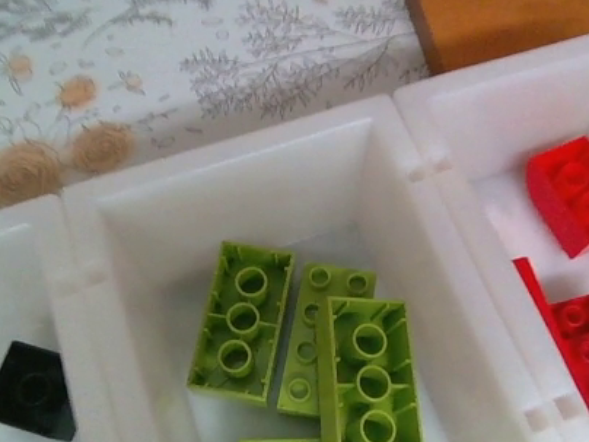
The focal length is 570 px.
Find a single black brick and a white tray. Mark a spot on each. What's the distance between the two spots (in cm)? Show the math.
Single black brick: at (29, 390), depth ≈ 22.2 cm
White tray: at (422, 161), depth ≈ 19.7 cm
Offset across the image ≈ 17.1 cm
Depth offset = 22.2 - 19.7 = 2.5 cm
Straight-line distance = √(offset across the image² + depth offset²) = √(17.1² + 2.5²) = 17.3 cm
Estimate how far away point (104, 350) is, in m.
0.172
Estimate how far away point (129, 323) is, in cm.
17.8
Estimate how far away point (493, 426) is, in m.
0.186
